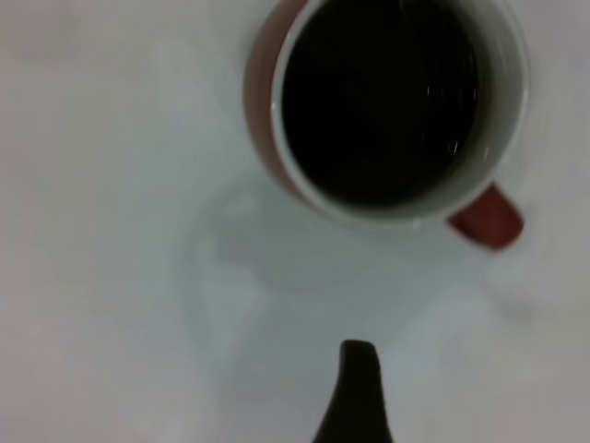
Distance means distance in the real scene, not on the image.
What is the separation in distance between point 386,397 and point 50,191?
214 millimetres

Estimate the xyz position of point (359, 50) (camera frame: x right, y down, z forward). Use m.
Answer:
(0.032, -0.080, 0.258)

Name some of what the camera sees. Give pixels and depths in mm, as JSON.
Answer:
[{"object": "coffee", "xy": [383, 97], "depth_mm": 264}]

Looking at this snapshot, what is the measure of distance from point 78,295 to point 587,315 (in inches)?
11.22

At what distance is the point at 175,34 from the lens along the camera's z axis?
0.881 feet

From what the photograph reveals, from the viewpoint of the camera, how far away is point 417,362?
12.73 inches

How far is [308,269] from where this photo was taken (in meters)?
0.303

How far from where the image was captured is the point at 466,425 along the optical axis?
33.7 cm

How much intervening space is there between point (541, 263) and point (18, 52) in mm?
291

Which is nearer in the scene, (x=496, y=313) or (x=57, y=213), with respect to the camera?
(x=57, y=213)

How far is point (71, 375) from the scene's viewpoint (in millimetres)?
302

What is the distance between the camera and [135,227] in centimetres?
28.8

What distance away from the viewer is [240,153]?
0.934 ft

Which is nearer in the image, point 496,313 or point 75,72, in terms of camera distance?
point 75,72

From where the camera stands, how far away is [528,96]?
0.288 meters

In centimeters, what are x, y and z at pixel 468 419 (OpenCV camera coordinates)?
(10.6, 11.5, 33.6)

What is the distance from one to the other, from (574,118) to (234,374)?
0.752 feet
